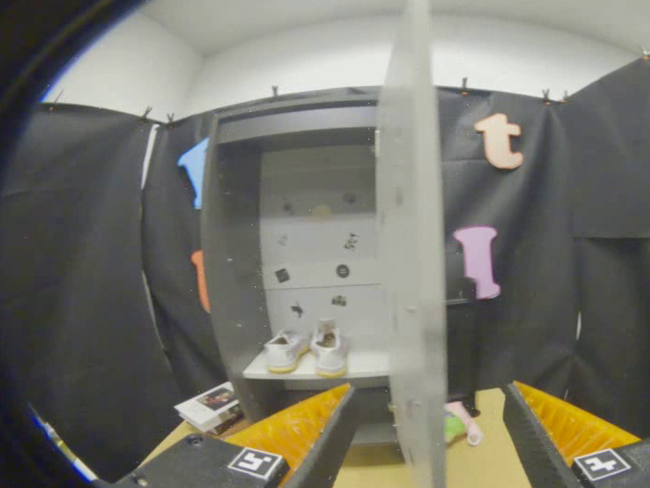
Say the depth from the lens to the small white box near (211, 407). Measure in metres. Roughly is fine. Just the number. 0.78
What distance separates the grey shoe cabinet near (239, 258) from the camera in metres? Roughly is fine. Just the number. 0.75
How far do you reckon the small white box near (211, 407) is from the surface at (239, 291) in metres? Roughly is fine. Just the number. 0.46
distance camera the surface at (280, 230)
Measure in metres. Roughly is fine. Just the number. 0.87
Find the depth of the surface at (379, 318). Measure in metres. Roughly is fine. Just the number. 0.81
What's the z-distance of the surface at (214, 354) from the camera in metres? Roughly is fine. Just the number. 1.20
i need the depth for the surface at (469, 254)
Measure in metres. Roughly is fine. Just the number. 1.01
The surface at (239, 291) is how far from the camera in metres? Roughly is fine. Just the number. 0.73
